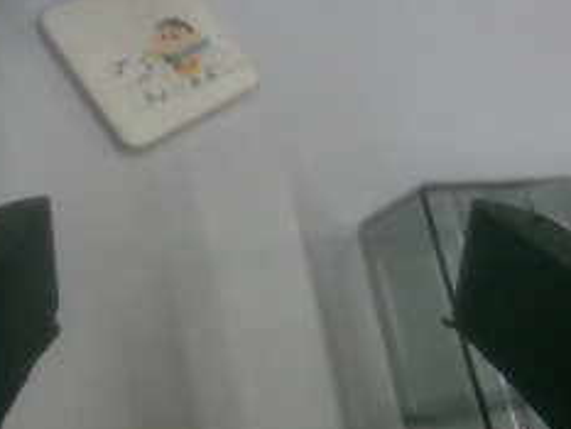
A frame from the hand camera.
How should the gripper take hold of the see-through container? Gently, by its side walls.
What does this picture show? A blurry gripper-camera view of a white surface with a flat cartoon-printed piece and a clear box on it.
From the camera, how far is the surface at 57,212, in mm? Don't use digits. one hundred fifty-seven millimetres
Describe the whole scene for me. A pale, square-looking piece with rounded corners and a cartoon character printed on it lies on a white surface at the upper left. A transparent box with dark edges is at the right, partly cut off by the frame. Dark gripper fingers show at the left and right edges, and the image is dim and a bit blurry.
